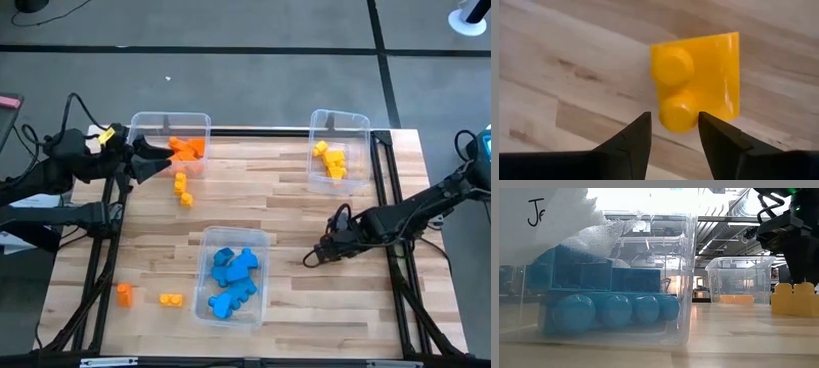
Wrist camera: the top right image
Prompt: Work out how far the gripper fingertips are from the yellow block near [696, 79].
1: 10.2 cm
2: 4.4 cm
3: 6.7 cm
4: 2.9 cm
Response: 4

